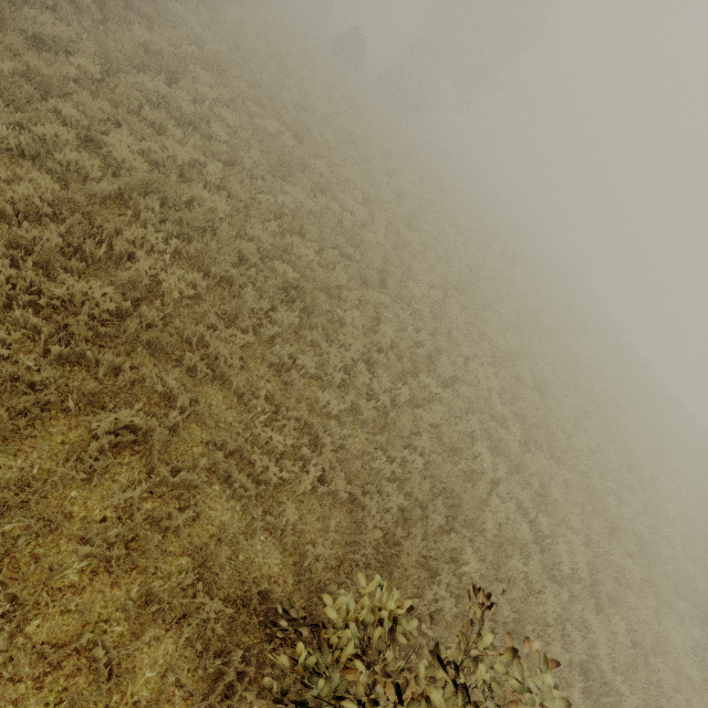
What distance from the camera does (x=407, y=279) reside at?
1178cm

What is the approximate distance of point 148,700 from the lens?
3.24 metres

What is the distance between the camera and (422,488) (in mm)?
6379

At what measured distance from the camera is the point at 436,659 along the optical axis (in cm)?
254

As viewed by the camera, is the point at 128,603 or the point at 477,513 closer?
the point at 128,603

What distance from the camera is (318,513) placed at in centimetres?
505

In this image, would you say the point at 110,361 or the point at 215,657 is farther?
the point at 110,361

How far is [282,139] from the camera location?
38.2 ft

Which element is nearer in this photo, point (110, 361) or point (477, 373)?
point (110, 361)

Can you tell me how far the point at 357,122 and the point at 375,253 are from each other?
14.3 meters

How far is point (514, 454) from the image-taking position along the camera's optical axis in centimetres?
836

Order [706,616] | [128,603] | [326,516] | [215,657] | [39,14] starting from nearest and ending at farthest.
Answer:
[128,603], [215,657], [326,516], [39,14], [706,616]

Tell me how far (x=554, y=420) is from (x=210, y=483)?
10353mm

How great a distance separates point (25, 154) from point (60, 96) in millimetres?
2440

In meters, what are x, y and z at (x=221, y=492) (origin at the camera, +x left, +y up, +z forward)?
(1.74, -1.83, 4.66)

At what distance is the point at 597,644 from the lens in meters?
6.41

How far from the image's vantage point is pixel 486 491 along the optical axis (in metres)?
7.35

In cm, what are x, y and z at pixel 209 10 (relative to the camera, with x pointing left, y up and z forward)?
(656, 1560, 1608)

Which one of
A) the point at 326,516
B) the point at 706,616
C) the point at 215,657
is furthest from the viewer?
the point at 706,616

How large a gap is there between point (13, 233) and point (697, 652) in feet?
53.2

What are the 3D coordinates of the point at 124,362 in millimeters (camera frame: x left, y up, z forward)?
(3181, -115, 4906)
